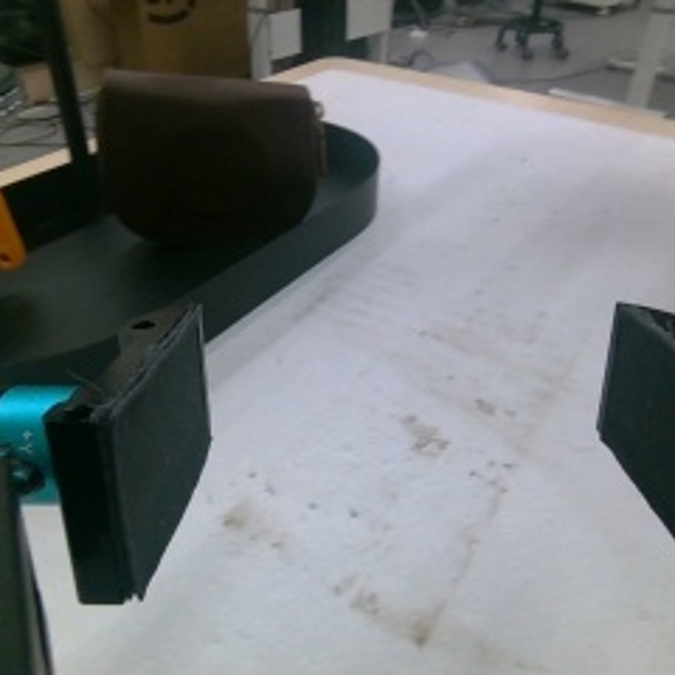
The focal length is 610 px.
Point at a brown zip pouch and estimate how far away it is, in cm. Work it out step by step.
Location: (209, 139)
Edges: (99, 153), (320, 171)
Size in pixels = sqrt((320 - 99)^2 + (171 - 153)^2) = 222 px
Actual size ≈ 10.7 cm
Distance from the camera = focal length * actual size / size in pixels = 610 * 10.7 / 222 = 29.4 cm
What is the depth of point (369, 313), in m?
0.294
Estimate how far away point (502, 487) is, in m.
0.213
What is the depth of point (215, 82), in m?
0.290
